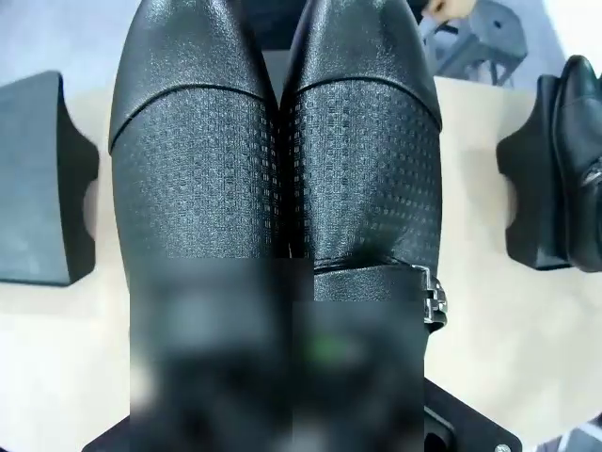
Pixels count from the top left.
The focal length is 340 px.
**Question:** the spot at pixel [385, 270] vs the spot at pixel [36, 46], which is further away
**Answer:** the spot at pixel [36, 46]

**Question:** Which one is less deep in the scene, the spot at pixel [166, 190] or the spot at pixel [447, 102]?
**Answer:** the spot at pixel [166, 190]

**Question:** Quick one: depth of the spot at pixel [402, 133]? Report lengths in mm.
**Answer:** 118 mm

